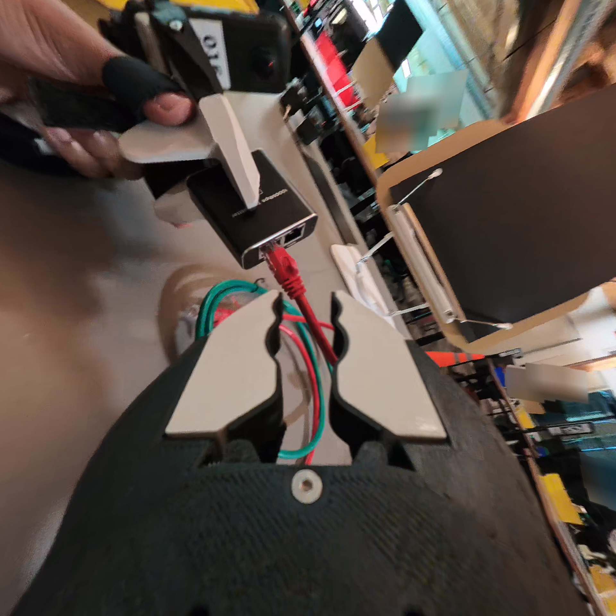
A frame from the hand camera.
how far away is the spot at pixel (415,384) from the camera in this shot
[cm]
7.8 cm
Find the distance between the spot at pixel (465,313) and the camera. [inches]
16.4 in
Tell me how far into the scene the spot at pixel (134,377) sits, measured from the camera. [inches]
6.4 in
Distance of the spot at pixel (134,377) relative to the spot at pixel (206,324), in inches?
2.2 in
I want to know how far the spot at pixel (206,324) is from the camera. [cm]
19.6 cm
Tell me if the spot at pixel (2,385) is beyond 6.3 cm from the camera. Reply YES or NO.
YES
